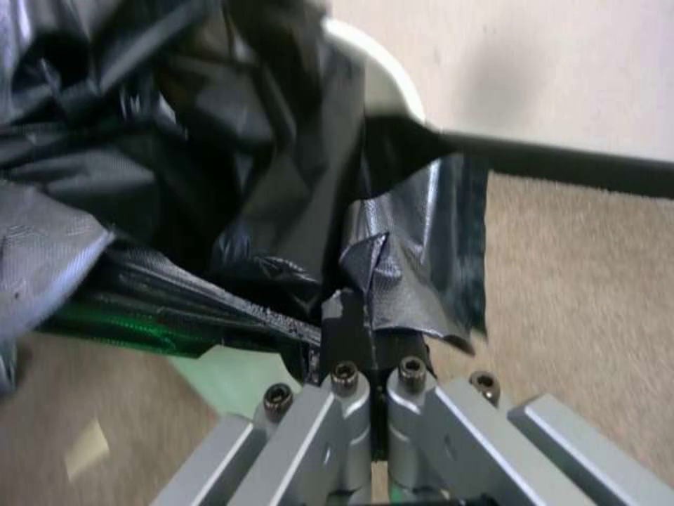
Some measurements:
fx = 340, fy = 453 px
<question>the depth at pixel (533,79)?</question>
<answer>It's roughly 546 mm from the lens.</answer>
<question>Could you estimate how far pixel (507,375) is from the camera?</question>
<answer>Close to 449 mm.</answer>
<question>Please report the distance between the lens and pixel (566,303).</question>
<answer>Around 496 mm.</answer>
<question>More than 300 mm between the camera and pixel (160,435)? Write 1 for yes and 0 for no.</question>
<answer>1</answer>
<question>What's the camera depth reading for pixel (651,175)?</question>
<answer>590 mm, roughly.</answer>
<question>quick q: pixel (531,258) under 700 mm from the cam? Write 1 for yes and 0 for no.</question>
<answer>1</answer>
<question>What is the distance between pixel (160,435) and pixel (651,175), measured point to point?</question>
<answer>The distance is about 825 mm.</answer>
<question>Please report the distance between the lens and pixel (521,342).</question>
<answer>That's 470 mm.</answer>
